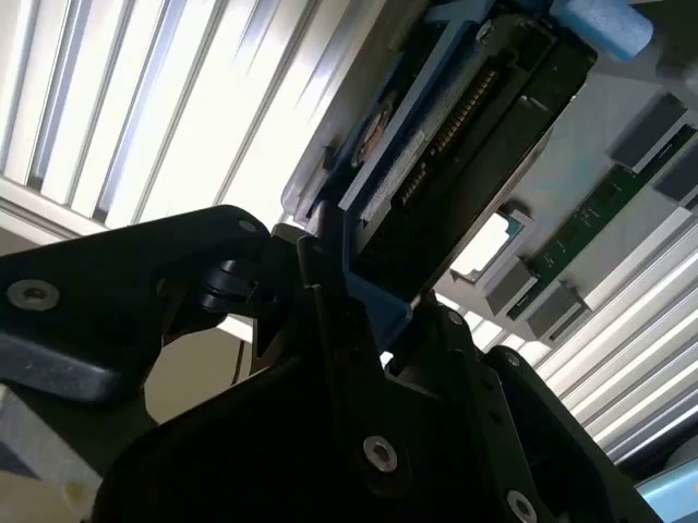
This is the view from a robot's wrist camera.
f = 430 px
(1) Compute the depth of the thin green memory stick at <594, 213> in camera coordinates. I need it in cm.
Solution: 24.4 centimeters.
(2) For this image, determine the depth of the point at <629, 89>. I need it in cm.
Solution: 22.3 centimeters.
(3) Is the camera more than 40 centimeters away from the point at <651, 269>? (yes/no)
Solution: No.
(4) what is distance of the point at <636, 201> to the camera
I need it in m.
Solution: 0.252 meters.
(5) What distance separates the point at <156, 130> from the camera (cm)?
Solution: 24.4 centimeters.
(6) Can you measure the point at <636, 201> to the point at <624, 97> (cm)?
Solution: 6.3 centimeters.
